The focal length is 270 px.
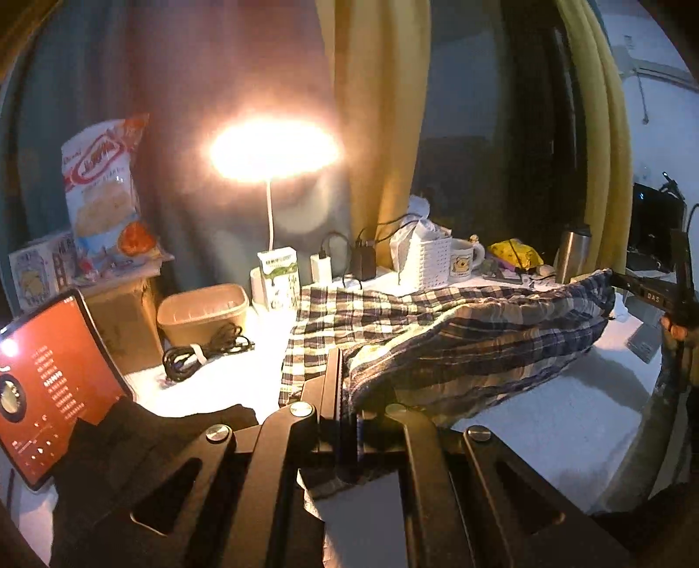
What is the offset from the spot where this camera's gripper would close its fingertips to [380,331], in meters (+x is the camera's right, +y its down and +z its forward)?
(0.053, 0.033, 0.287)

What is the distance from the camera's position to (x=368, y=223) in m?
0.55

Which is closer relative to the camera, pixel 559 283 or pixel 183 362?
pixel 183 362

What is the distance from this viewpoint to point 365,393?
9.1 cm

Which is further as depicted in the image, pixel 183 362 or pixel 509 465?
pixel 183 362

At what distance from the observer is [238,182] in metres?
0.40

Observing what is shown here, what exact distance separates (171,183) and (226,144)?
0.12 metres

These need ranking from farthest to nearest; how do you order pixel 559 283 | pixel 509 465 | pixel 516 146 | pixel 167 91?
pixel 516 146
pixel 559 283
pixel 167 91
pixel 509 465

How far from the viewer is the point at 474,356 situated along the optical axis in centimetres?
12.2

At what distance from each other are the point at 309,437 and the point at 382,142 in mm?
514

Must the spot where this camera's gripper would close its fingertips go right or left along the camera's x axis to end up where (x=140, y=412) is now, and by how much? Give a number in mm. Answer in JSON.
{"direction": "left", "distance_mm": 238}

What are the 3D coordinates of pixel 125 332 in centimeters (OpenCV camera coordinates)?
(-32.0, 6.3, 28.5)

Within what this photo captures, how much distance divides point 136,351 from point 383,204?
0.52 m

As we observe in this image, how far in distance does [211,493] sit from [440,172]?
91.9 centimetres

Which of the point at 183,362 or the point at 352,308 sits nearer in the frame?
the point at 183,362

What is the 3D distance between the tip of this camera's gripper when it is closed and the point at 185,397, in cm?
28.4

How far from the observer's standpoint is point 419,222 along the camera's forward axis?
49.0cm

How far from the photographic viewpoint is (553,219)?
2.712 feet

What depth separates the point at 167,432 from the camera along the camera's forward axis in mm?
210

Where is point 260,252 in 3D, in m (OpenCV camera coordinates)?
(-0.165, -0.069, 0.490)

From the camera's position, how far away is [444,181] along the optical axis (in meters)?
0.80

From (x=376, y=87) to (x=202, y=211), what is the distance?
39.3 cm

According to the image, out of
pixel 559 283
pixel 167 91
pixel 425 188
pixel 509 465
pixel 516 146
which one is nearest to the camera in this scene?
pixel 509 465

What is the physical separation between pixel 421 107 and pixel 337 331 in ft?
1.49

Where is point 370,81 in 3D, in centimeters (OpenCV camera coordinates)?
(4.4, -39.0, 39.2)

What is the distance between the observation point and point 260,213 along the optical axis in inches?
17.46

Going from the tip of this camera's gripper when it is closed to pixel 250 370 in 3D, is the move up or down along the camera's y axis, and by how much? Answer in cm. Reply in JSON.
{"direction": "down", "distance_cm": 8.0}
